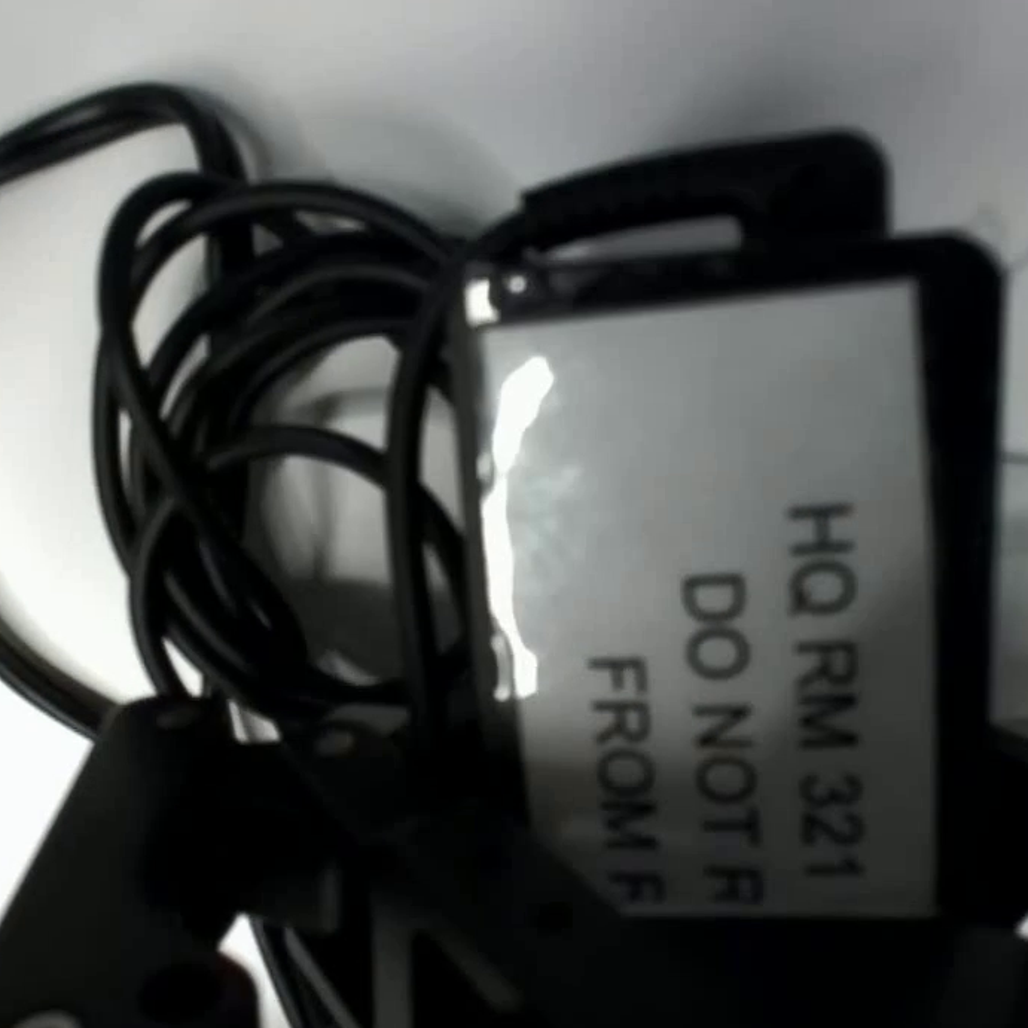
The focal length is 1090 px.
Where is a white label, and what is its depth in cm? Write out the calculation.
Location: (704, 436)
Endpoints: (492, 618), (930, 598)
Size in pixels = √((930 - 492)² + (618 - 598)²) = 438 px
Physical size ≈ 4.4 cm
Depth = focal length · physical size / size in pixels = 1090 · 4.4 / 438 = 10.9 cm
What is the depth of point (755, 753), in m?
0.114
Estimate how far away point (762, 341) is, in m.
0.105
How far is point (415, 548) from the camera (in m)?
0.137
